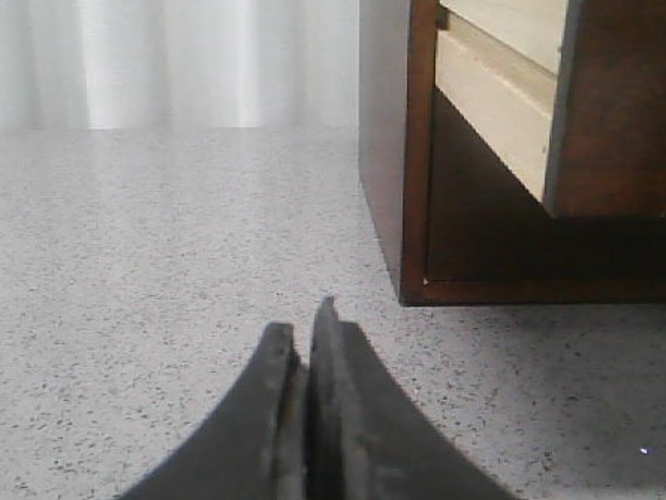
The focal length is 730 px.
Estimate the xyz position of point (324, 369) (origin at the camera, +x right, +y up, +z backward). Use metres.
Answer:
(-0.001, -0.018, -0.114)

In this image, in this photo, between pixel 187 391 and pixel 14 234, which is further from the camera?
pixel 14 234

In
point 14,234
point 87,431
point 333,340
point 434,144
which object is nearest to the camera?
point 333,340

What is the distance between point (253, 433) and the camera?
85 mm

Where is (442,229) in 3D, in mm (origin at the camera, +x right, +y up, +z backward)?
(54, 10, -366)

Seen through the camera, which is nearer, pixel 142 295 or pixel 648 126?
pixel 648 126

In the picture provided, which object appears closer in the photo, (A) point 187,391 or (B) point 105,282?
(A) point 187,391

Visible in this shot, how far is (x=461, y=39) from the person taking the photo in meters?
0.316

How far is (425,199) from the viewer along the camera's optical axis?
1.186 ft

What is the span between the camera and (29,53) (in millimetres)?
748

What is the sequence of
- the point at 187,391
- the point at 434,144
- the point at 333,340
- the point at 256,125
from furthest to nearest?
the point at 256,125
the point at 434,144
the point at 187,391
the point at 333,340

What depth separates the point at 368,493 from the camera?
0.236ft

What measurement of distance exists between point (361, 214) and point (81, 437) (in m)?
0.281

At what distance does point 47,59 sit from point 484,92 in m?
0.623

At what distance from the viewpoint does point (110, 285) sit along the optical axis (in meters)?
0.408

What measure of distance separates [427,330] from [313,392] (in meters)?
0.247

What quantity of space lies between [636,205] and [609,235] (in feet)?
0.622

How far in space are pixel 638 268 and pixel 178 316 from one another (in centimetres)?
23.4

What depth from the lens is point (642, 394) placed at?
309 millimetres

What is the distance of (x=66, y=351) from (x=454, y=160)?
0.203 metres

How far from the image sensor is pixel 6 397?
1.005 feet

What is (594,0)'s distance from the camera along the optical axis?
0.559ft

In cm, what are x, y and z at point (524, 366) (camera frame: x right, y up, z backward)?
(8.4, -5.1, -33.0)
